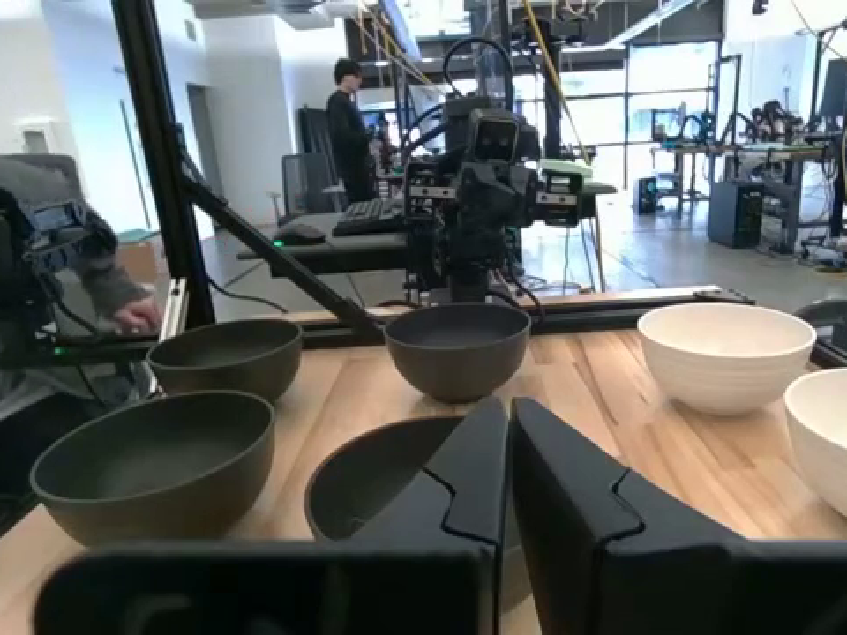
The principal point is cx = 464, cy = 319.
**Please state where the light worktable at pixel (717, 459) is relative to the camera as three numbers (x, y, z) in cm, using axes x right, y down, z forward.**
20.5, 11.0, 45.6

